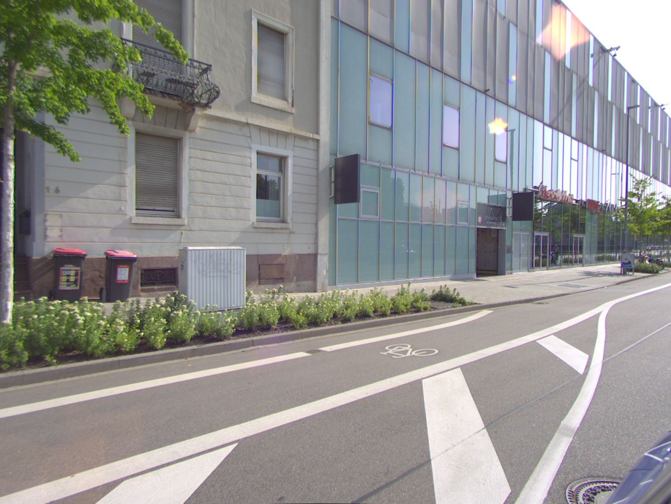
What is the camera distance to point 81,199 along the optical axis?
902 cm

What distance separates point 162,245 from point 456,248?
13884mm

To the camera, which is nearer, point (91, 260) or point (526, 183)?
point (91, 260)

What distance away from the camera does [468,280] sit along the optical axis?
1881 cm

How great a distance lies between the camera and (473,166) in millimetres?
20759

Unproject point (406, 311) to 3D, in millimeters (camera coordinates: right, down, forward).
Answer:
(1645, 1332, 9760)

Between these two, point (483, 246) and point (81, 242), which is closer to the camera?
point (81, 242)

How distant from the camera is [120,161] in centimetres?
951

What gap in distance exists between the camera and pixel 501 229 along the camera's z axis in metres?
23.7

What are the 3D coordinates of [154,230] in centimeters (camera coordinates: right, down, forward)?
(-446, -51, 1010)

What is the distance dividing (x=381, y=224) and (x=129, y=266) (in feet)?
31.5

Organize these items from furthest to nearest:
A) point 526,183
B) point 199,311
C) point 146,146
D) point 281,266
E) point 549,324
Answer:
point 526,183 → point 281,266 → point 146,146 → point 549,324 → point 199,311

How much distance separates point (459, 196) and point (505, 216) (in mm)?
4816

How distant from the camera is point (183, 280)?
7.16 m

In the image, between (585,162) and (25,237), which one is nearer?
(25,237)

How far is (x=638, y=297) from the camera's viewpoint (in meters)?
14.3

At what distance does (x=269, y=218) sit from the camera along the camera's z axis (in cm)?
1263

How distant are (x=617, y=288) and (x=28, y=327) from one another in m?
20.4

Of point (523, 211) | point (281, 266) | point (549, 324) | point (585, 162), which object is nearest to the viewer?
point (549, 324)

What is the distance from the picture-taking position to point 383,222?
16240 mm

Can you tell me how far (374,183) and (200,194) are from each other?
7.10 meters

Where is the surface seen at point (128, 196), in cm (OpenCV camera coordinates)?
(-488, -126, 968)

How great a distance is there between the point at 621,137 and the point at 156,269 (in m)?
42.3
